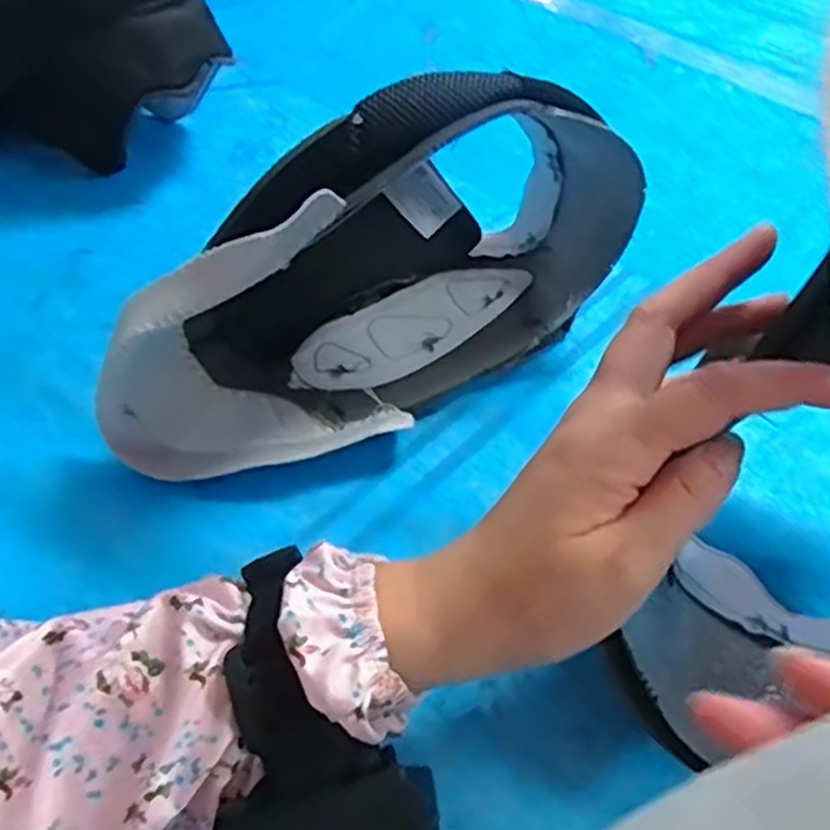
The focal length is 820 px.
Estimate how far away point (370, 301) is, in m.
0.355
